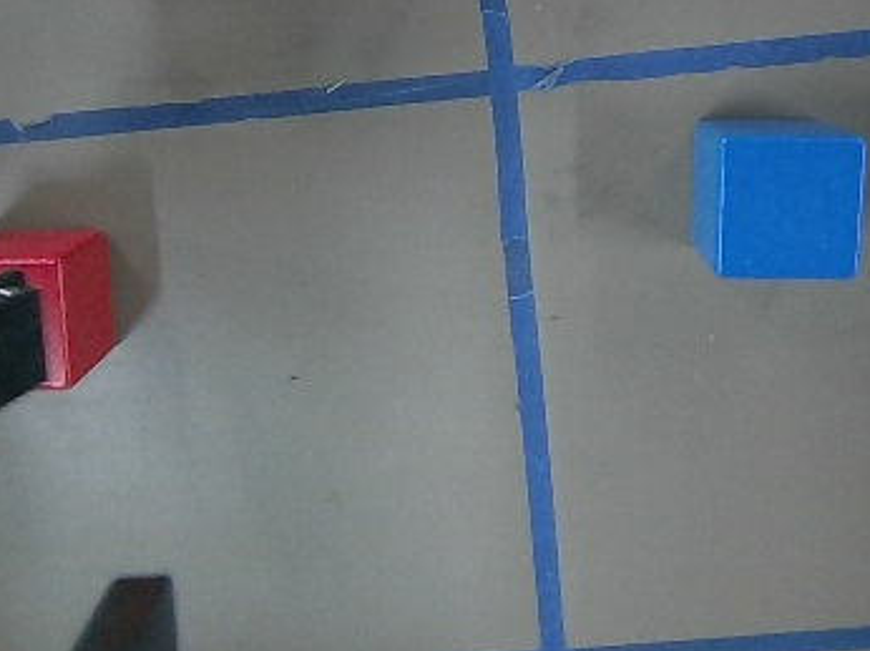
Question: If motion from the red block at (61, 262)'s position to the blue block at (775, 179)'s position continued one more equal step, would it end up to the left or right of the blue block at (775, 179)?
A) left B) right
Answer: B) right

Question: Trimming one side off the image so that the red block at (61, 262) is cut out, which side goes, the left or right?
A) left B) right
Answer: A) left

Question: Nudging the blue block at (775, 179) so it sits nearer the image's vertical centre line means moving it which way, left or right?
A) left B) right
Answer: A) left

